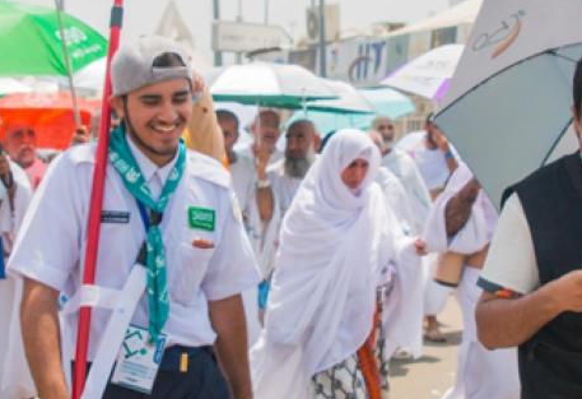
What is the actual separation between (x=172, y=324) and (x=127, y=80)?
2.21 ft

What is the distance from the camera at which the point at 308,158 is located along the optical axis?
30.0 feet

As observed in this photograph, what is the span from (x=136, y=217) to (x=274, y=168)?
614cm

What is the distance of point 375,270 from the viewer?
6605mm

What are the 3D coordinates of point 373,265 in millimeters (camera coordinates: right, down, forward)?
(440, 351, 6605)

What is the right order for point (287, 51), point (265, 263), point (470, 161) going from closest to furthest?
1. point (470, 161)
2. point (265, 263)
3. point (287, 51)

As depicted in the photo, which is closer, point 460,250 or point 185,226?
point 185,226

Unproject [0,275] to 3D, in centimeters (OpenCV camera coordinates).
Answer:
(-146, 38, 628)

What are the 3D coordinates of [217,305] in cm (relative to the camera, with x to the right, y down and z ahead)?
(-21, 31, 361)

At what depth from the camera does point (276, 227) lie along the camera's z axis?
936 centimetres

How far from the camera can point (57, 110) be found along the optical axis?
9.62m

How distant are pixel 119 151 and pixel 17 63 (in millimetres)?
2586

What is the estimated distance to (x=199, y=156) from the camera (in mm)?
3708

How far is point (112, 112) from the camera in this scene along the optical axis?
3.67 meters

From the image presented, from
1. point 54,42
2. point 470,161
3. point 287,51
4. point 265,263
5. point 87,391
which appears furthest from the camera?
point 287,51

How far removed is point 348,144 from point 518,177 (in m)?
2.66

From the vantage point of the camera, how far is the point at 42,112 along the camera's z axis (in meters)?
9.56

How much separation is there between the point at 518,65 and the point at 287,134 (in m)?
5.42

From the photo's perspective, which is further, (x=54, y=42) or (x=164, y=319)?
(x=54, y=42)

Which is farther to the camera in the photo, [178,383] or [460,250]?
[460,250]

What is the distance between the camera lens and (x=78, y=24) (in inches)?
252

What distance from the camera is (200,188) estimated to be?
141 inches

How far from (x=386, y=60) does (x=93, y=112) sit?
20.9 m
